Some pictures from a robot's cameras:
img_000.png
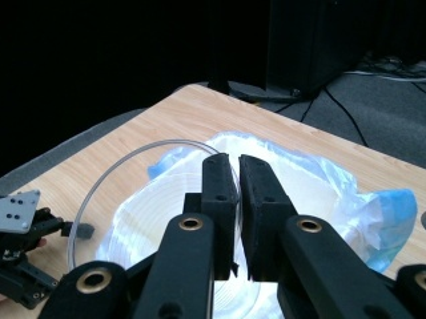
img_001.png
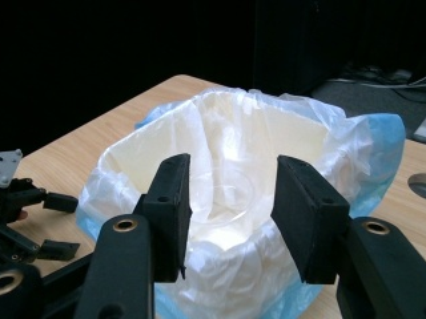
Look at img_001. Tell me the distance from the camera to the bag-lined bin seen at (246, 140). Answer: 0.297 meters
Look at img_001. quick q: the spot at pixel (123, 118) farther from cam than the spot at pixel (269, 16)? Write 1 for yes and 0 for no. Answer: 0
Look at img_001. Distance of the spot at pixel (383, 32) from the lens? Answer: 1.806 meters
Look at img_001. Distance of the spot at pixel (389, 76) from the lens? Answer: 1.902 meters
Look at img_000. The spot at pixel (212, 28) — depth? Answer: 1.393 meters
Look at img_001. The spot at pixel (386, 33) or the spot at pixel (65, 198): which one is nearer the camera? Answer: the spot at pixel (65, 198)
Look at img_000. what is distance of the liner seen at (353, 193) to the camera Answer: 0.210 meters
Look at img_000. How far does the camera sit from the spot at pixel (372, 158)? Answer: 0.450 meters
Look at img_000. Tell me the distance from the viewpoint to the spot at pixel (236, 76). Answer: 1.836 meters
